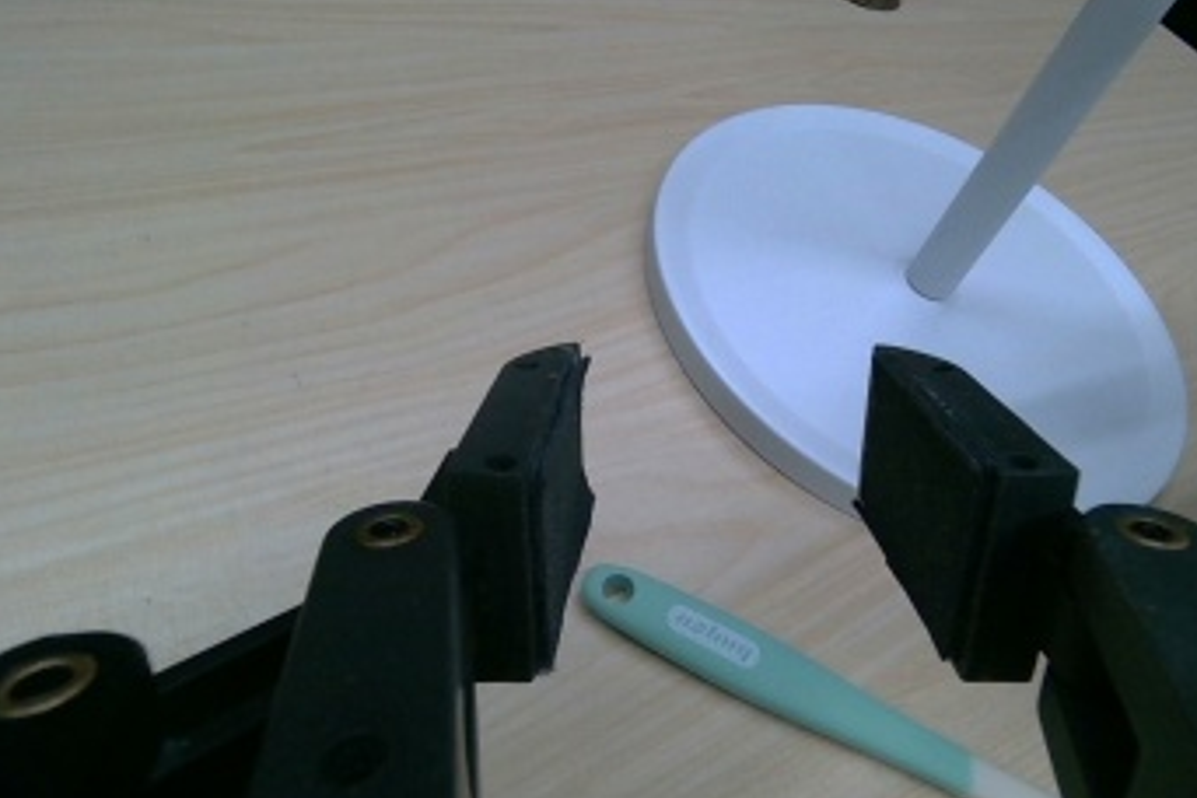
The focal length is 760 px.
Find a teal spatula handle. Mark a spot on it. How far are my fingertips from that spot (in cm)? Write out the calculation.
Where the fingertips would meet: at (740, 460), depth ≈ 11.4 cm
Teal spatula handle: at (729, 652), depth ≈ 18.5 cm
Forward = object depth − fingertip depth = 18.5 − 11.4 = 7.1 cm
Right of the fingertips ≈ 0.4 cm
Down from the fingertips ≈ 5.2 cm
Distance = √(forward² + right² + down²) = √(7.1² + 0.4² + 5.2²) = 8.8 cm
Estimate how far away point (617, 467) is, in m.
0.216
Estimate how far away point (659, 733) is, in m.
0.178
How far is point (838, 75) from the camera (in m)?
0.378
